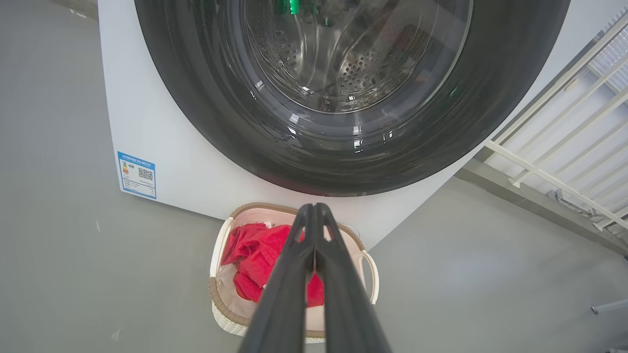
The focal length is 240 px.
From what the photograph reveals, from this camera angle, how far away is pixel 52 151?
477mm

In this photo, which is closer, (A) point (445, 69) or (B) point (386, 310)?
(A) point (445, 69)

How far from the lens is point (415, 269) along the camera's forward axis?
2.627 feet

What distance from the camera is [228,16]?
0.987 ft

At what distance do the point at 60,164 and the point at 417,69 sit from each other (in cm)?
71.0

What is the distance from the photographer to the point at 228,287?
1.474ft

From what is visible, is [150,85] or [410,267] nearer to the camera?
[150,85]

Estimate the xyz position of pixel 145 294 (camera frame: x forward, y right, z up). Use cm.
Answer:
(41.3, -30.3, -19.6)

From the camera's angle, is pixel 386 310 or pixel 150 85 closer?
pixel 150 85

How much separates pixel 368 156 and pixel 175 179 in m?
0.37

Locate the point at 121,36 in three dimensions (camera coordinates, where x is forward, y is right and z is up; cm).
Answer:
(29.3, -25.0, 19.4)

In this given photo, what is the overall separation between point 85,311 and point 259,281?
27.9cm

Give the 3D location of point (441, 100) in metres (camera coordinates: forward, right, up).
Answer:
(0.359, 0.194, 0.130)

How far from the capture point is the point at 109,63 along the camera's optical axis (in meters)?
0.32

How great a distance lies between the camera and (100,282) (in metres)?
0.39

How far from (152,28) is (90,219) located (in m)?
0.40

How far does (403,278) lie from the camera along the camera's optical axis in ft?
2.45

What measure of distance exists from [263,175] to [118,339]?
0.35 meters

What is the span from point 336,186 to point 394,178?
0.10 metres

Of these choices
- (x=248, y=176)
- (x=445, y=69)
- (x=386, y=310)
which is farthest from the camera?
(x=386, y=310)

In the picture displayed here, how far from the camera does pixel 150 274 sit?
0.44 metres

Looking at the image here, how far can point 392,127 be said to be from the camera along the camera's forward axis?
399mm

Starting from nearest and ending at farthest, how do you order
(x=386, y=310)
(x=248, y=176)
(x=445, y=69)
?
(x=445, y=69)
(x=248, y=176)
(x=386, y=310)
